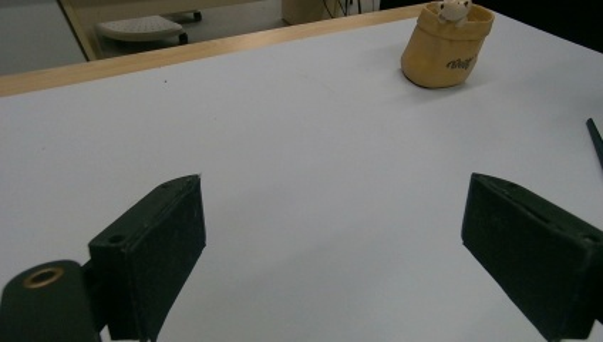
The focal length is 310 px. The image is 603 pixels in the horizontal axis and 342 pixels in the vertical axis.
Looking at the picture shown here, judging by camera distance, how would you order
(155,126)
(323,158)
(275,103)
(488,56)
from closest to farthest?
1. (323,158)
2. (155,126)
3. (275,103)
4. (488,56)

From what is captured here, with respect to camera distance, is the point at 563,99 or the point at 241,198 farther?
the point at 563,99

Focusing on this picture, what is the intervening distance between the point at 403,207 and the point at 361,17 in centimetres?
46.3

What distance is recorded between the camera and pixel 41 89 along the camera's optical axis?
0.367 meters

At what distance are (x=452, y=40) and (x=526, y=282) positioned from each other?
1.059 ft

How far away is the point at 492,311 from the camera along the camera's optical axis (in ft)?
0.617

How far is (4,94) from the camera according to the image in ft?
1.171

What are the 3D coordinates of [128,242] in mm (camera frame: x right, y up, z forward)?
(-35, -14, 62)

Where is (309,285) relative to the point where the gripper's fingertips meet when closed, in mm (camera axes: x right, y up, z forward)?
(-5, -65, 82)

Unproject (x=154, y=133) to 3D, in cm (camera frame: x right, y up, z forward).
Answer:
(-14.0, 3.6, 29.2)

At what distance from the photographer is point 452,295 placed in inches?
7.64

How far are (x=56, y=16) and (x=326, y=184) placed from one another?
1.340 metres

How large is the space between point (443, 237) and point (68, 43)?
144.3 centimetres

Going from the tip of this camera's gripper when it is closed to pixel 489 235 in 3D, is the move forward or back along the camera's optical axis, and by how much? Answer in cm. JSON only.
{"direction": "back", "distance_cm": 2.9}

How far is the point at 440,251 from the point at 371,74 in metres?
0.248

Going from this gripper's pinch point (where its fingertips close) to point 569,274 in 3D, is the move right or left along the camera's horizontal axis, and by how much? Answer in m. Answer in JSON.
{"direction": "right", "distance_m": 0.044}

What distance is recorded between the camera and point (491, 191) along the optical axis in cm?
8.3

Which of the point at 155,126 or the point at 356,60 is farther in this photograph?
the point at 356,60

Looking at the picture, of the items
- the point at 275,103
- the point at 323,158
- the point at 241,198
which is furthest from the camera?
the point at 275,103

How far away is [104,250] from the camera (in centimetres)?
6.0

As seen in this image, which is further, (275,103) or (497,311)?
(275,103)

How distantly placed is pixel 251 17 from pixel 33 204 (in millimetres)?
2154

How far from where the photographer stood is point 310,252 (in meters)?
0.211

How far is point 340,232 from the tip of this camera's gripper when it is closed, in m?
0.118

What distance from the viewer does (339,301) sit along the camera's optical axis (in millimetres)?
189

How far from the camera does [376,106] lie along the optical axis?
340 millimetres

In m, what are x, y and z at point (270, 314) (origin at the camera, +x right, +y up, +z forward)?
(-0.018, -0.084, 0.182)
